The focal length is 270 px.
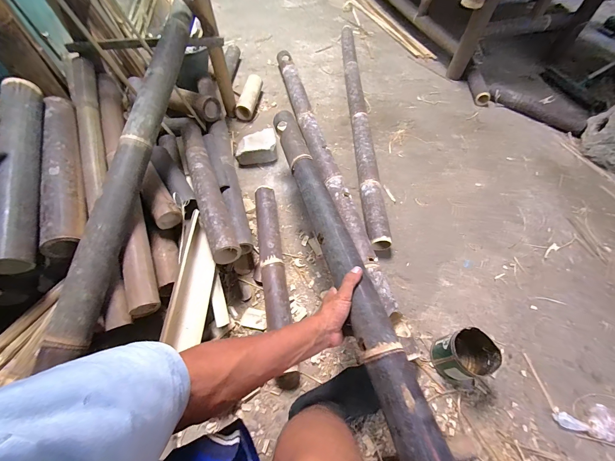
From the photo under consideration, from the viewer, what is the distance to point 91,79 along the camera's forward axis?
78.8cm

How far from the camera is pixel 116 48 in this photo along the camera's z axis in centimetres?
91.8

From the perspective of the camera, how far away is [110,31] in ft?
3.064

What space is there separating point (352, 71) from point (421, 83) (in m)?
0.376

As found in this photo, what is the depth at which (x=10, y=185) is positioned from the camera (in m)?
0.576

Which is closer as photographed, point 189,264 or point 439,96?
point 189,264

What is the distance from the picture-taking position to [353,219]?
817 millimetres

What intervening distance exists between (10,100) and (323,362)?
95.8 cm

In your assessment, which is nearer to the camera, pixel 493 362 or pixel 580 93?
pixel 493 362

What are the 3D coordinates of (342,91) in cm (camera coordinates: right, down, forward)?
(16.2, -64.9, 128.1)

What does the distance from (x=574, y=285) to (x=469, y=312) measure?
0.371 metres

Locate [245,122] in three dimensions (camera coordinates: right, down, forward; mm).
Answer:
(-264, -459, 1159)

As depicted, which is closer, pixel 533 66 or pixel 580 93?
pixel 580 93

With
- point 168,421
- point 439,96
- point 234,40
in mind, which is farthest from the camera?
point 234,40

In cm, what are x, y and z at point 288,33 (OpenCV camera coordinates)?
(-10.6, -110.7, 153.8)

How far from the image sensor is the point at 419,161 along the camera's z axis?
3.537 ft

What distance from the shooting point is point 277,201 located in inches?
36.26

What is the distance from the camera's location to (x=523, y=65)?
155.3 cm

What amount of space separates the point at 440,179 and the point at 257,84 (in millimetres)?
844

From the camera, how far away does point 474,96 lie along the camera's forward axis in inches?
50.59

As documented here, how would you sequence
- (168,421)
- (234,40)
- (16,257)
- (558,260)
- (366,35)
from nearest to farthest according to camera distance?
(168,421) → (16,257) → (558,260) → (234,40) → (366,35)

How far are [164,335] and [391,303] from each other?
521 mm

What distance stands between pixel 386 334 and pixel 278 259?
0.378 meters
